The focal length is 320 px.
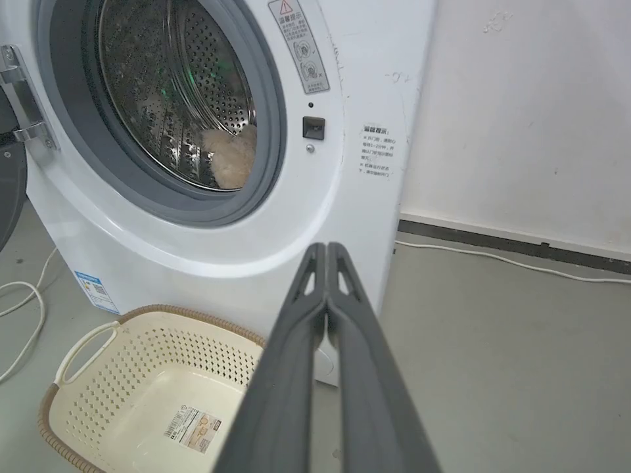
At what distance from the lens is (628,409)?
56.1 cm

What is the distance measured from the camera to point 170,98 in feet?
1.643

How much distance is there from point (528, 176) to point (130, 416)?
0.979m

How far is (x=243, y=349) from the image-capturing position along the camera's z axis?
0.537 m

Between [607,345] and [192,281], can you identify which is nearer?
[192,281]

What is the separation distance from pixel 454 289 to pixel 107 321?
822 mm

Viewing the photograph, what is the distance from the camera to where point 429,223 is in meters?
0.930

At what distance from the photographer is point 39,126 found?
443 millimetres

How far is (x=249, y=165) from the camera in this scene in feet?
1.868

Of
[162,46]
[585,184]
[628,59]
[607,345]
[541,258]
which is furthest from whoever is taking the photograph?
[541,258]

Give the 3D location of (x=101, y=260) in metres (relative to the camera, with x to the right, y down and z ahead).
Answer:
(-0.389, 0.044, 0.581)

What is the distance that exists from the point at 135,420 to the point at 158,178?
16.51 inches

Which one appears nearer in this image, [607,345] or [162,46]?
[162,46]

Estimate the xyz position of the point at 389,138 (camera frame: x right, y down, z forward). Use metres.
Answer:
(0.066, -0.088, 0.288)

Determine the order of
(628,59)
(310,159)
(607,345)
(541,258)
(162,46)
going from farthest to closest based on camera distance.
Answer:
(541,258)
(607,345)
(628,59)
(162,46)
(310,159)

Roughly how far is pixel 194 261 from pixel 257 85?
30.9 centimetres

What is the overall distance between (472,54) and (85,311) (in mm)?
1035

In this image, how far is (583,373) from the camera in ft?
2.038

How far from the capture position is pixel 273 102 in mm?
321

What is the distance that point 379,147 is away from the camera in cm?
29.5

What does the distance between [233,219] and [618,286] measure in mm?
967

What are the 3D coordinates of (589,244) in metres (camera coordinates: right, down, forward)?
(0.706, 0.020, 0.808)

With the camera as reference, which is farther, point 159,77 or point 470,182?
point 470,182
